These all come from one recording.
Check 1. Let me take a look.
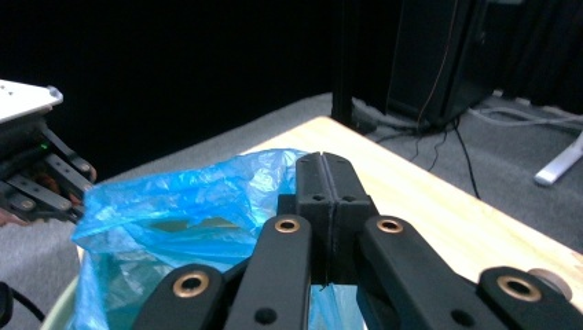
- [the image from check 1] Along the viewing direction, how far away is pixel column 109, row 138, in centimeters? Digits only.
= 110
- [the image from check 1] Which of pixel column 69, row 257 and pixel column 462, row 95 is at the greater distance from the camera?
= pixel column 462, row 95
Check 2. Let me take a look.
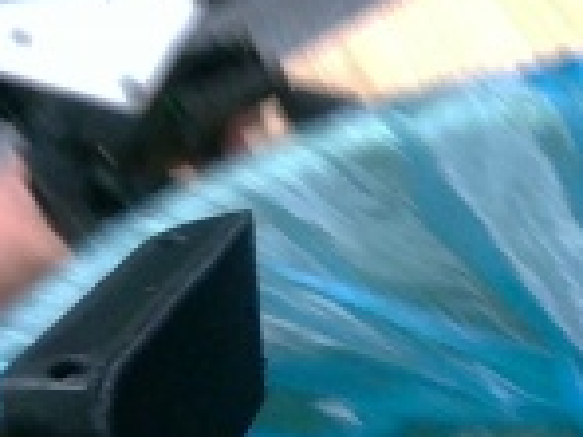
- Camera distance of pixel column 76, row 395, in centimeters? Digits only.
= 7
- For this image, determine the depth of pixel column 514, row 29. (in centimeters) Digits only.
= 41
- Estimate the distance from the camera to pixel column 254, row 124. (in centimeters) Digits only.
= 38
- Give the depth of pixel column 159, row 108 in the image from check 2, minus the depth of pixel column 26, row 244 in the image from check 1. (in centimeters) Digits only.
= -91
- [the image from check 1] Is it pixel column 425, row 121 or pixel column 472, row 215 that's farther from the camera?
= pixel column 425, row 121
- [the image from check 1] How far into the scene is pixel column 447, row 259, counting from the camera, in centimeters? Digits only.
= 44
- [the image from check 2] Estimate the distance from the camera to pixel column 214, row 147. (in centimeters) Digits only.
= 37
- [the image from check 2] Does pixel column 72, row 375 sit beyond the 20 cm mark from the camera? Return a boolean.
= false
